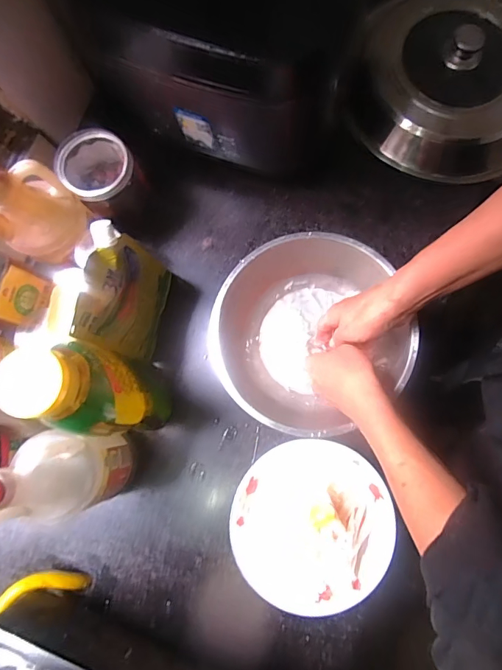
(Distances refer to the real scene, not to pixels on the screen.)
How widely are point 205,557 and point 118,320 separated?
297mm

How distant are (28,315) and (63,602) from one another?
0.318 metres

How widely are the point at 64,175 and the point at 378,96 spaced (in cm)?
41.6

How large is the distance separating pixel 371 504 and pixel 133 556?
292 mm

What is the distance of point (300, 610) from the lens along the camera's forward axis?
0.467 metres

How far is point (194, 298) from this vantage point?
0.589m

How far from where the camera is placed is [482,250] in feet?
1.175

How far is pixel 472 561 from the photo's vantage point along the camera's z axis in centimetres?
27.6

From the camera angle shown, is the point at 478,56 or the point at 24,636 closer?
the point at 24,636

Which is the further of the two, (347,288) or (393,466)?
(347,288)

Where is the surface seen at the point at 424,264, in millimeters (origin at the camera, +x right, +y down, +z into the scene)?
(169, -68, 385)

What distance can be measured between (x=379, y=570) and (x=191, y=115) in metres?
0.558

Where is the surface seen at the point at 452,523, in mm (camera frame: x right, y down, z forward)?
(150, 138, 297)

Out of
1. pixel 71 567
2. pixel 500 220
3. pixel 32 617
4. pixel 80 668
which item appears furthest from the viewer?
pixel 71 567

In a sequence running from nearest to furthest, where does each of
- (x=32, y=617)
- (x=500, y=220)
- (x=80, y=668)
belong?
1. (x=500, y=220)
2. (x=80, y=668)
3. (x=32, y=617)

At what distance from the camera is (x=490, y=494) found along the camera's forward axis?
0.303m

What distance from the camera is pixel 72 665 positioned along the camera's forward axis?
0.425m

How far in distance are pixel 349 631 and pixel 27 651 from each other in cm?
33.0

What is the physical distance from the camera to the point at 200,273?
0.591 m

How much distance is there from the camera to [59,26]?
0.454 meters

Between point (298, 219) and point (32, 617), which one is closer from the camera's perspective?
point (32, 617)

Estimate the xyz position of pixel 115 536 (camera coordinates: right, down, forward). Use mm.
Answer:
(-157, 244, 546)

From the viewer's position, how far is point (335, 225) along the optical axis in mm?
576
